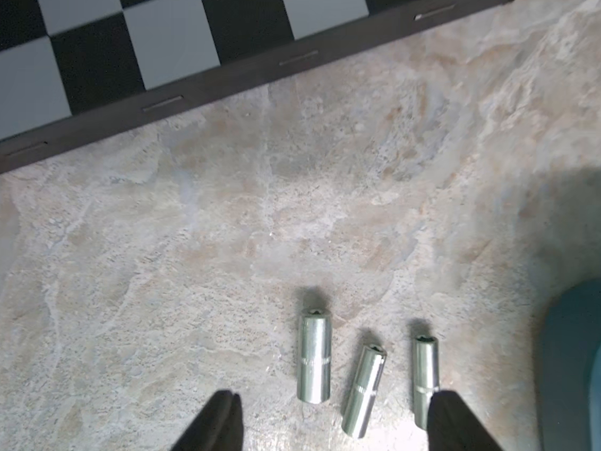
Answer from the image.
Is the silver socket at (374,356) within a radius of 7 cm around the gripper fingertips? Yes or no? no
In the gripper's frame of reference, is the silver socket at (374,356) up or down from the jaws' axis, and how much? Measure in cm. 7.8 cm down
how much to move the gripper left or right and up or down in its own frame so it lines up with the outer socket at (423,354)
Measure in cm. 5.1 cm right / 7.6 cm down
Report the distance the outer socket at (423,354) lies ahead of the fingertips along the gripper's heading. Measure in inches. about 3.3 in
